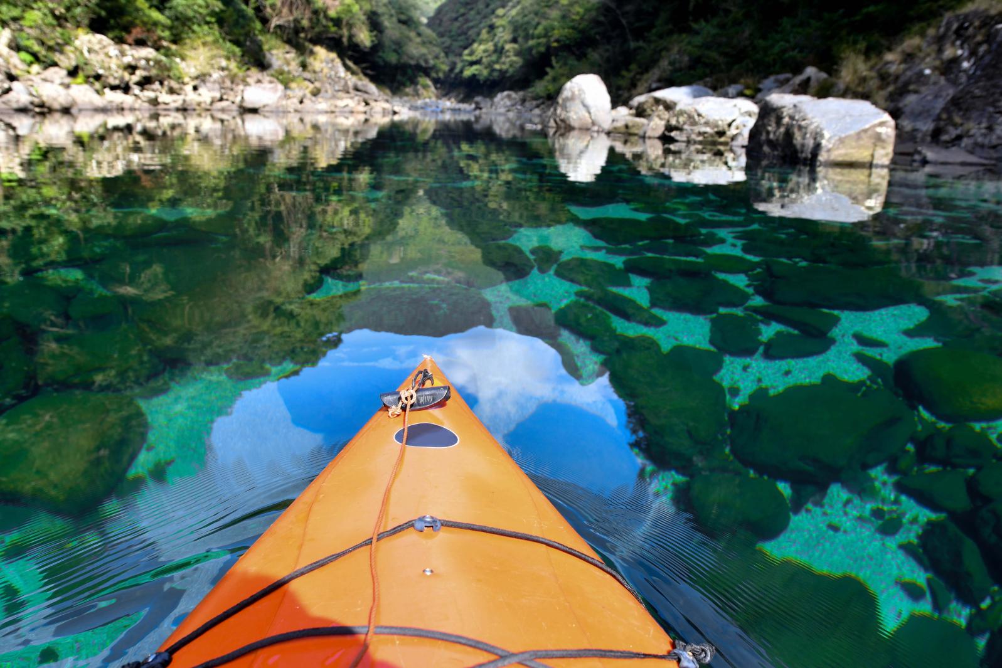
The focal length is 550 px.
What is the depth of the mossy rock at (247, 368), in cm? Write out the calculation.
Edges: (225, 371), (270, 367)
Physical span ≈ 25.7 cm
Span in pixels = sqrt((270 - 225)^2 + (371 - 367)^2) = 45 px
Distance from the camera = focal length * physical span / span in pixels = 550 * 25.7 / 45 = 314.1 cm
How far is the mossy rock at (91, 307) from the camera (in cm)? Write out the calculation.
Edges: (67, 311), (120, 301)
Physical span ≈ 35.6 cm
Span in pixels = sqrt((120 - 67)^2 + (311 - 301)^2) = 54 px
Distance from the camera = focal length * physical span / span in pixels = 550 * 35.6 / 54 = 362.6 cm
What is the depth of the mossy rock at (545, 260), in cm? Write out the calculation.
Edges: (529, 251), (562, 251)
Physical span ≈ 31.2 cm
Span in pixels = 562 - 529 = 33 px
Distance from the camera = focal length * physical span / span in pixels = 550 * 31.2 / 33 = 520.0 cm
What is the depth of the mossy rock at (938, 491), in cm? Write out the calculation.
Edges: (896, 485), (966, 486)
Physical span ≈ 30.3 cm
Span in pixels = sqrt((966 - 896)^2 + (486 - 485)^2) = 70 px
Distance from the camera = focal length * physical span / span in pixels = 550 * 30.3 / 70 = 238.1 cm
